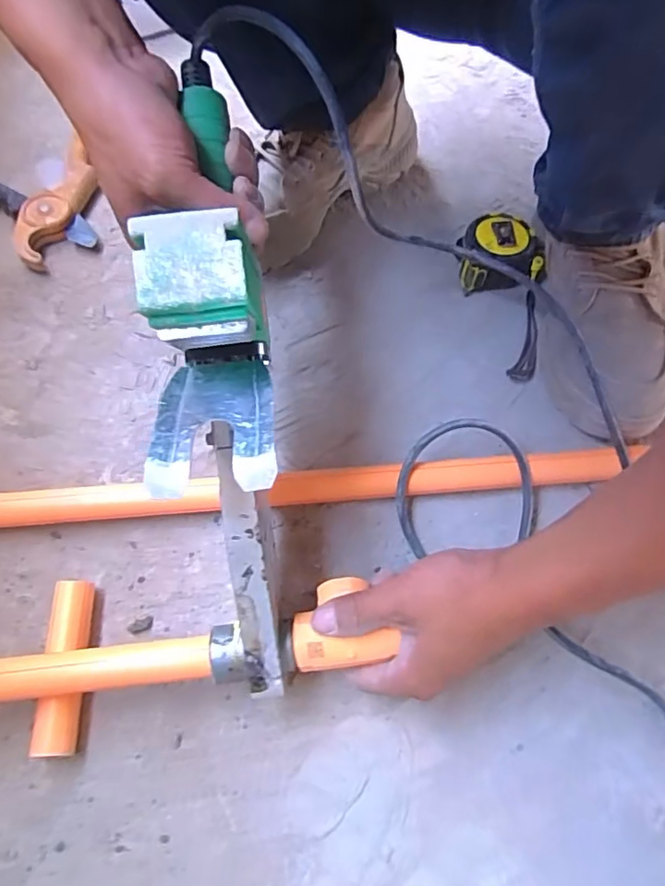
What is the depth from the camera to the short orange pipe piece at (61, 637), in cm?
37.2
